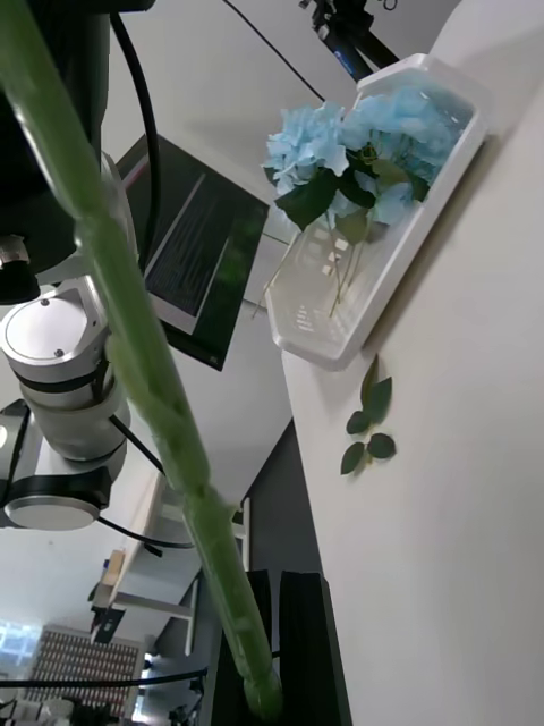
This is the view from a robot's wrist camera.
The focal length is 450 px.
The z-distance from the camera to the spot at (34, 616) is 363.8 cm.
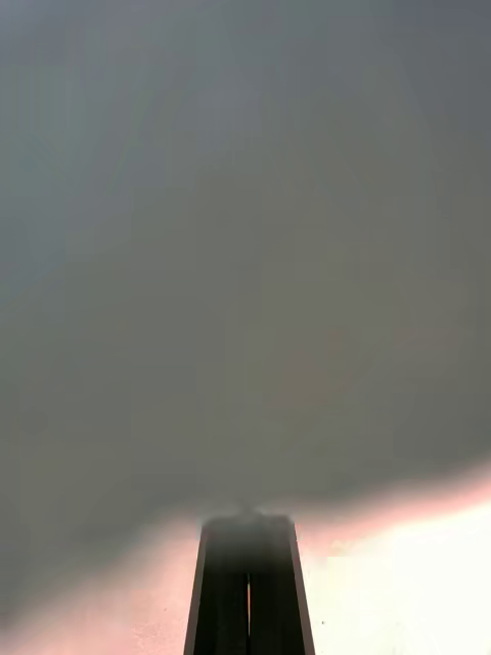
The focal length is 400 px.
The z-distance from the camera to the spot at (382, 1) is 8.4 cm.
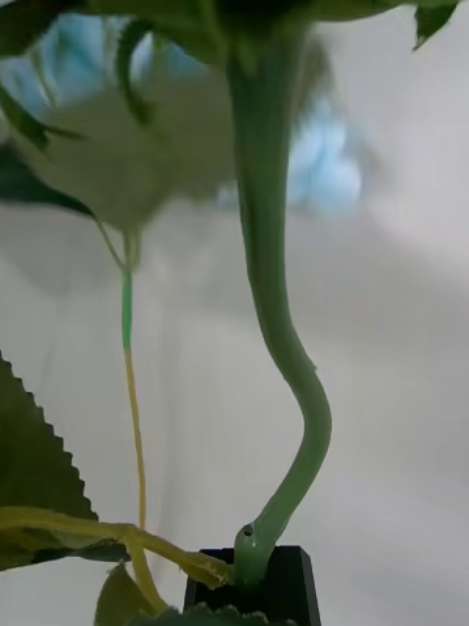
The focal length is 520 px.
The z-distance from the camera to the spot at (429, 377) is 21.1 cm.
